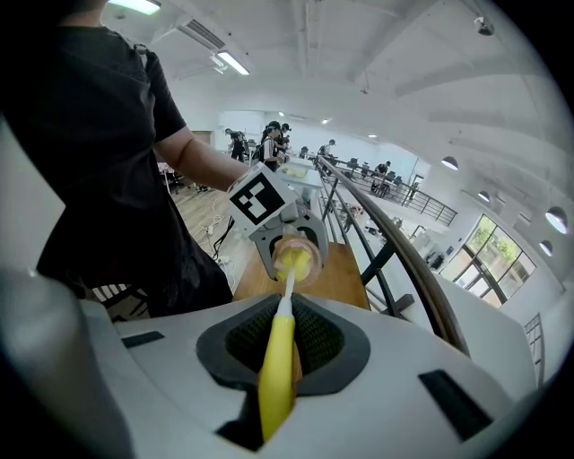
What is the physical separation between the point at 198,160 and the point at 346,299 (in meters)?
0.759

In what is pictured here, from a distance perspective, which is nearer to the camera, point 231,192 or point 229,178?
point 231,192

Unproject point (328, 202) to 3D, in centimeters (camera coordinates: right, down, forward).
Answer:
(67.7, -39.0, 198.9)

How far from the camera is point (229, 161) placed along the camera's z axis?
279 mm

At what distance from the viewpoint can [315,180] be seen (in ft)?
7.131

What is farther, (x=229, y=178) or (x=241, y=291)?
(x=241, y=291)

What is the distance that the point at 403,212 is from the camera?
4330mm

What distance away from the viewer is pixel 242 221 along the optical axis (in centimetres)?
17.9

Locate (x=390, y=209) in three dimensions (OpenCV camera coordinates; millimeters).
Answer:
(4080, -703, 4377)

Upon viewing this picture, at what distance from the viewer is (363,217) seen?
5151mm

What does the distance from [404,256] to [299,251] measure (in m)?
0.570

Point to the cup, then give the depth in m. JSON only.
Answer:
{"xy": [296, 255], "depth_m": 0.195}

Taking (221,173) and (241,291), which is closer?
(221,173)

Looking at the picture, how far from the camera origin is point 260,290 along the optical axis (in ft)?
1.791

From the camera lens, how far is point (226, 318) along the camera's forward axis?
6.3 cm

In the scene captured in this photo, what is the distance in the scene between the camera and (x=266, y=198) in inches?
6.70

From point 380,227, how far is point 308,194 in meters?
2.791

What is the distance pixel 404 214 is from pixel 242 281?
6265 mm
